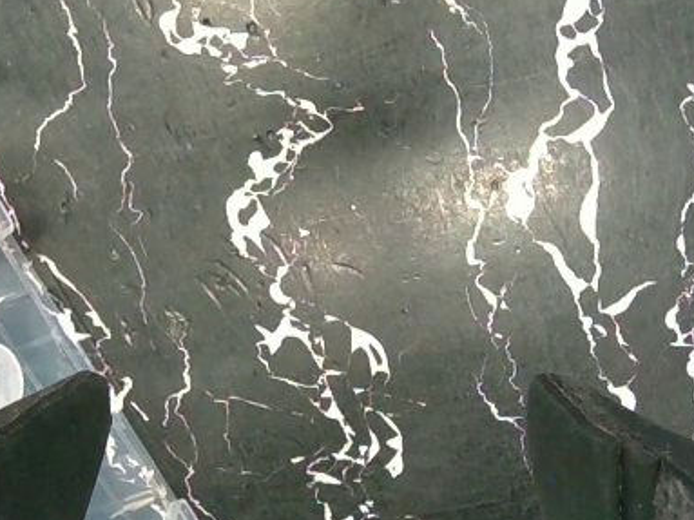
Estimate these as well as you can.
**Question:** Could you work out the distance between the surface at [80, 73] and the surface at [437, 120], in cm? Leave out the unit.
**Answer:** 13.2

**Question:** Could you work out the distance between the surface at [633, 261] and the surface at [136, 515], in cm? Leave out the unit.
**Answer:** 25.3

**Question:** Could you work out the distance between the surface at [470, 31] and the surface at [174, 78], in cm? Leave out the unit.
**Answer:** 10.7

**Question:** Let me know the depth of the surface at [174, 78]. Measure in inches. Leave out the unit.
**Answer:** 10.4

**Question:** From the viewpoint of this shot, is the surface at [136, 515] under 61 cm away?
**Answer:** Yes

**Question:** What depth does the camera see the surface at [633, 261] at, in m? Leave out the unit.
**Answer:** 0.284

